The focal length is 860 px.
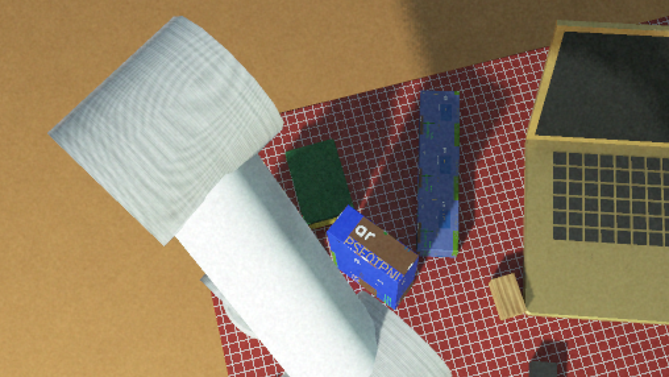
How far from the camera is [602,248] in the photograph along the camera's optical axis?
1.016 m

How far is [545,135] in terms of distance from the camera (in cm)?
105.0

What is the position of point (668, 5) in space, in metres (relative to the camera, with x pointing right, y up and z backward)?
(0.711, 0.388, -1.808)

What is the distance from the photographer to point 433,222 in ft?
3.320

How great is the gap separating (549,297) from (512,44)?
91.5 centimetres

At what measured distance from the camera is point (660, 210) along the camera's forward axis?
40.35 inches

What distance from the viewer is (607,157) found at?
1.047 meters

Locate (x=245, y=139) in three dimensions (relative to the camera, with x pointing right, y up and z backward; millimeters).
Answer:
(-45, 25, -435)

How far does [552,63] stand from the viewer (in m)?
0.942

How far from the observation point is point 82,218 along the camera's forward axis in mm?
1734

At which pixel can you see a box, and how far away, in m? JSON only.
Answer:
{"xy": [437, 174], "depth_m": 1.029}

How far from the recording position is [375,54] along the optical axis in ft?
5.930
